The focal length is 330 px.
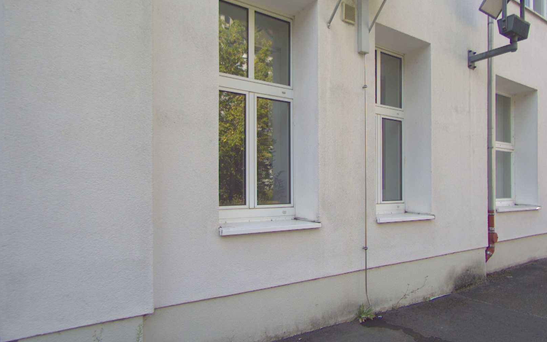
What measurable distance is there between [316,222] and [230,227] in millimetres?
892

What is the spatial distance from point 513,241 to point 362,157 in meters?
4.59

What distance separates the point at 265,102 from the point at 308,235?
1.42m

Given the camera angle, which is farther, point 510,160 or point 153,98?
point 510,160

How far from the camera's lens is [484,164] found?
5.56 meters

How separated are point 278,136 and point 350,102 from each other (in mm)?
946

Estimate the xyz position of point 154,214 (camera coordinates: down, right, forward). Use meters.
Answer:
(0.32, -0.91, 2.52)

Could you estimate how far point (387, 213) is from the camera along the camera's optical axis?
15.5 feet

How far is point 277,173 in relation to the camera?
425 centimetres

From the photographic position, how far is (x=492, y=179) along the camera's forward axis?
22.4ft

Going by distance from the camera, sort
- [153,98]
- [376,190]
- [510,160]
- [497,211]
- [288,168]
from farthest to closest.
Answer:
[510,160] > [497,211] > [376,190] > [288,168] > [153,98]

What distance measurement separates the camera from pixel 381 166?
212 inches

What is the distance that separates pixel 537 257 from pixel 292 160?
6.40 meters

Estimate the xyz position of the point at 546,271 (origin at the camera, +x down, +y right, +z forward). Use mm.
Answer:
(1760, 4963, 6279)

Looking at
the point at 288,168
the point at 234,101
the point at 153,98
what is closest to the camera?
the point at 153,98

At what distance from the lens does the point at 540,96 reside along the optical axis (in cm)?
727

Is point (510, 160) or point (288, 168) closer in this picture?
point (288, 168)

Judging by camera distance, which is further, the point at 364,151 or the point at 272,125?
the point at 272,125

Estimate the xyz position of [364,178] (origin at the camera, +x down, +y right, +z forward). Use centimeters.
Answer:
(9, 103, 385)

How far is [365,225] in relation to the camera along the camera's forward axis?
12.7 ft

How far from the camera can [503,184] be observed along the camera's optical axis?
753 centimetres

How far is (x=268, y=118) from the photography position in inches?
169

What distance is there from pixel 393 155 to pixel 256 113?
2.63 meters
